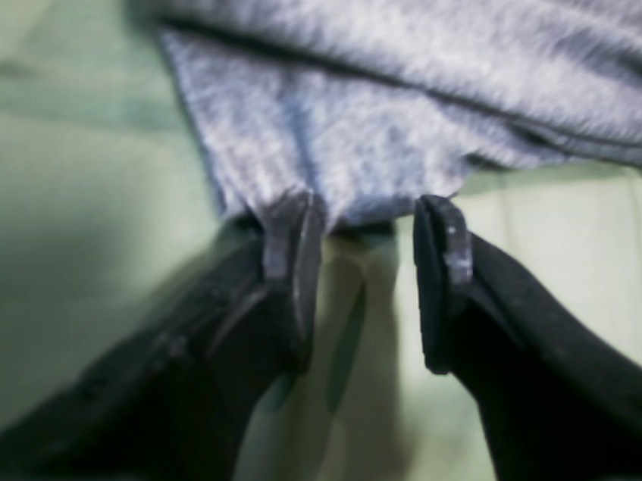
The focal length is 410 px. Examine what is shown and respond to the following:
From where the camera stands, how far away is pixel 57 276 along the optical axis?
0.101m

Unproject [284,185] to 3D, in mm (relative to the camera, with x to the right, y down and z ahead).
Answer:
(-9, -15, 114)

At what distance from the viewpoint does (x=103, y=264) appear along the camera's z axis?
104 millimetres

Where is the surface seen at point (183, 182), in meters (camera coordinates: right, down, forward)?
(-0.035, -0.015, 0.112)

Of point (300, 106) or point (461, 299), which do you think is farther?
point (300, 106)

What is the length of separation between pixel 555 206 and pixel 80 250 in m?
0.166

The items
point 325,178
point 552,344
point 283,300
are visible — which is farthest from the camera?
point 325,178

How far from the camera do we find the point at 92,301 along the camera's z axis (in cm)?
10.2

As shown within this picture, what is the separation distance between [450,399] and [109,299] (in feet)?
0.340

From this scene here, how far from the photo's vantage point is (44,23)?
4.13 inches

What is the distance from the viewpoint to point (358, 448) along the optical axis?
0.120 meters

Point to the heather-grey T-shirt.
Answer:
[455,75]

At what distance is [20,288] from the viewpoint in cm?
9.9

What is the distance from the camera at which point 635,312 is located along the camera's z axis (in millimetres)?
181

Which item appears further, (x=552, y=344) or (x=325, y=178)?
(x=325, y=178)

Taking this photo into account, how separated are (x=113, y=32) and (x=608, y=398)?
0.423 ft

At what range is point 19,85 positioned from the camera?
103 mm

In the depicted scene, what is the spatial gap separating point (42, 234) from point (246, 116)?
55 mm
